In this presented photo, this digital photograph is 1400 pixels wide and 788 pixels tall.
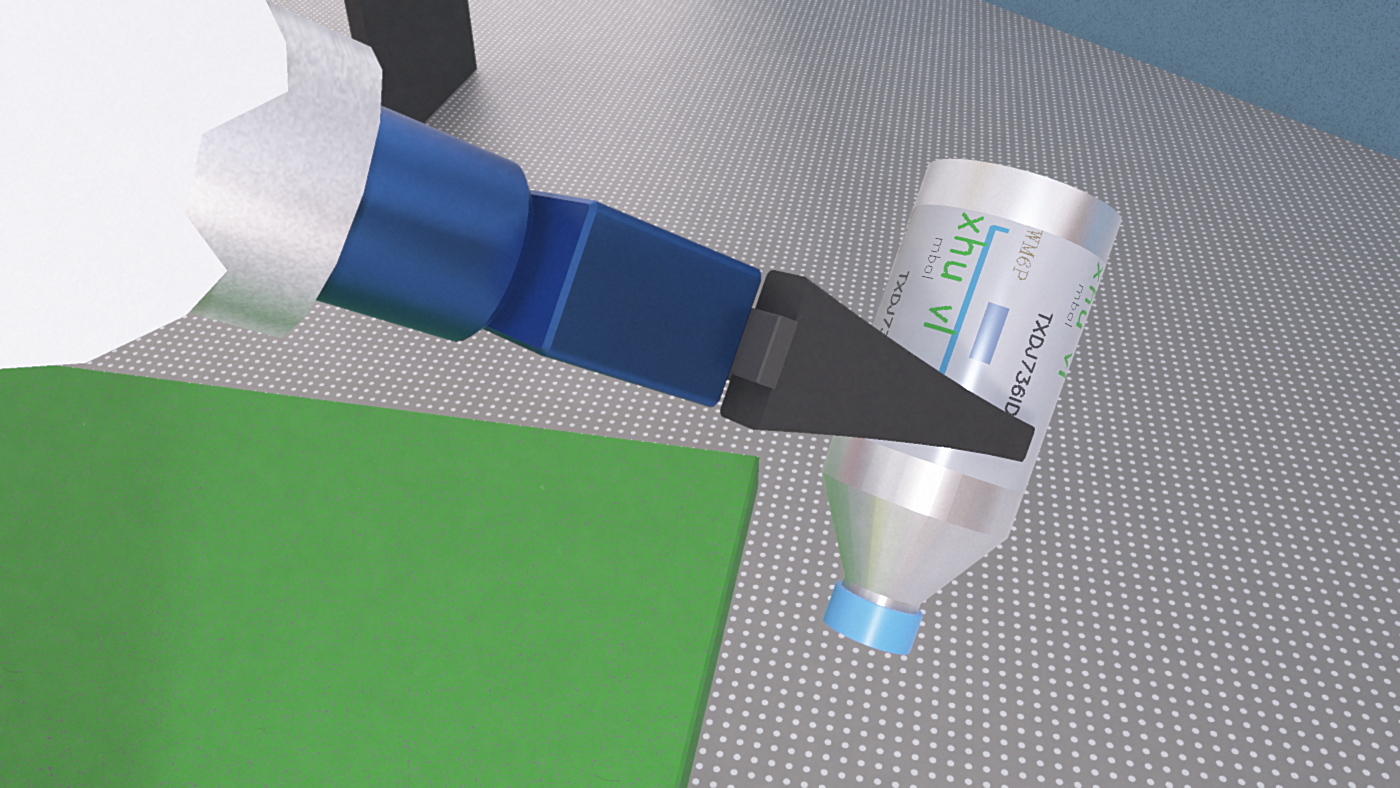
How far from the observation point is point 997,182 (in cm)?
32.2

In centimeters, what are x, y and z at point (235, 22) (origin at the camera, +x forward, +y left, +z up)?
(18.5, 8.0, 6.4)

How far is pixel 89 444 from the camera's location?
2.219 ft

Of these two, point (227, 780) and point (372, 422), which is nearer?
point (227, 780)

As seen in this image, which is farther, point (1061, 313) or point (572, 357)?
point (1061, 313)

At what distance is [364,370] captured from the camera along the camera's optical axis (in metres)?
2.066

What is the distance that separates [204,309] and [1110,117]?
3.124 metres

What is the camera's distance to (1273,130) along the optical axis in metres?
2.914

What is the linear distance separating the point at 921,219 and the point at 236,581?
433mm

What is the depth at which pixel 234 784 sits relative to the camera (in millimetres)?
488

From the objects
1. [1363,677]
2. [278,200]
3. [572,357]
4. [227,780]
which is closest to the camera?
[278,200]

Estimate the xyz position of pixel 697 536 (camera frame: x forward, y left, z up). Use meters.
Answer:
(0.611, 0.001, -0.081)

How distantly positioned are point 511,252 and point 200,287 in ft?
0.208

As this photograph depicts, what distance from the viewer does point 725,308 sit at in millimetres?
245

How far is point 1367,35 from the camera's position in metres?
2.734

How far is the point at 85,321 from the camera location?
18.5 cm

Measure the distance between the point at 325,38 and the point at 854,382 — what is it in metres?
0.141
